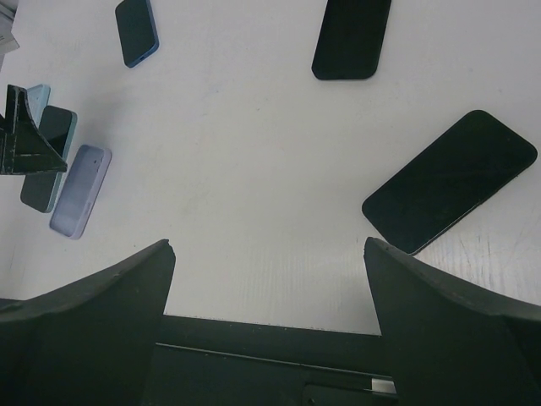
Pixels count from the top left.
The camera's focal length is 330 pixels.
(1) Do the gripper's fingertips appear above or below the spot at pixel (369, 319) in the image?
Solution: above
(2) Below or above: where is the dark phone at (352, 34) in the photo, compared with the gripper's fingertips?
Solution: above
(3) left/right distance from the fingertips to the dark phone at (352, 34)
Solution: 0.099m right
